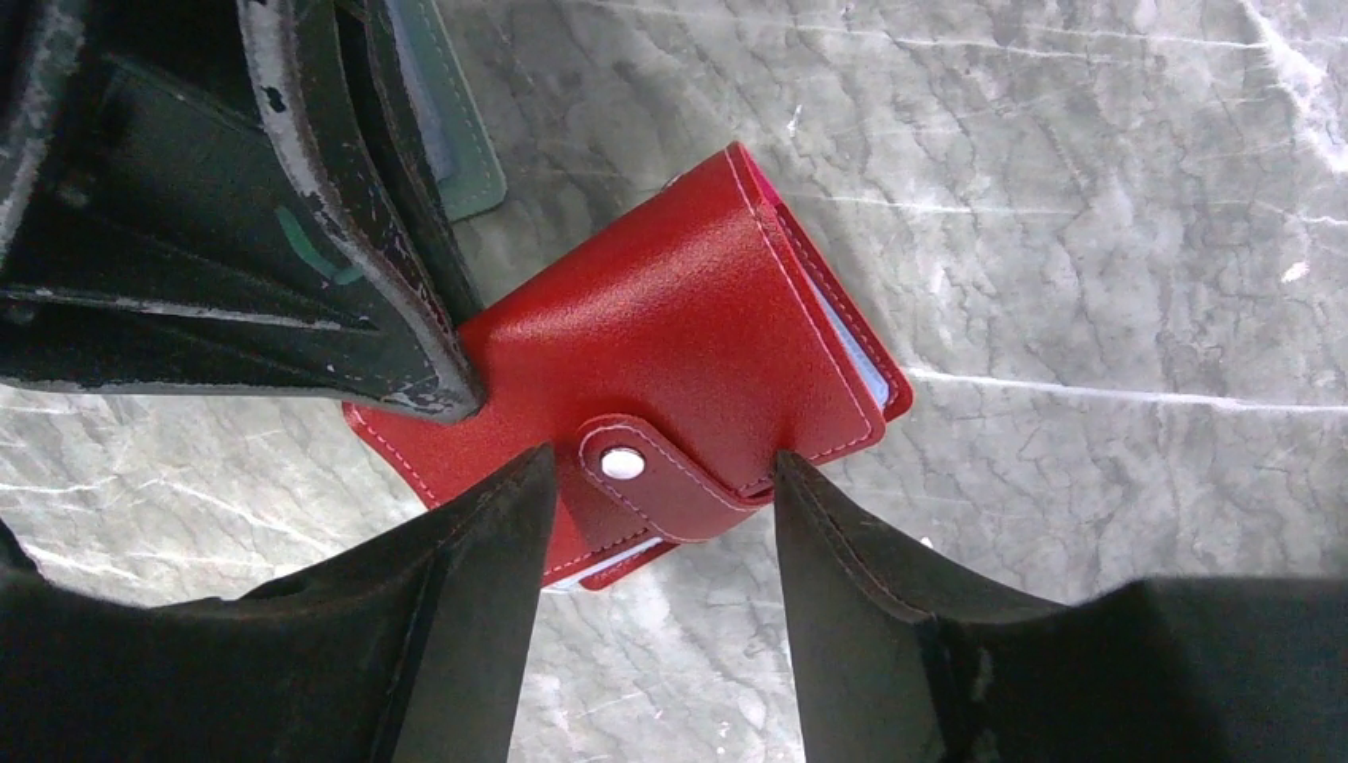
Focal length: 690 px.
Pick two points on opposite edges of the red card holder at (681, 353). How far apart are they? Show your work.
Physical span: about 7.0 cm
Edges: (540, 274), (717, 533)
Span in pixels = sqrt((717 - 540)^2 + (533 - 274)^2) = 314 px
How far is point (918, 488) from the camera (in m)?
0.183
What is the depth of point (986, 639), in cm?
4.3
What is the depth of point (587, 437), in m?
0.144
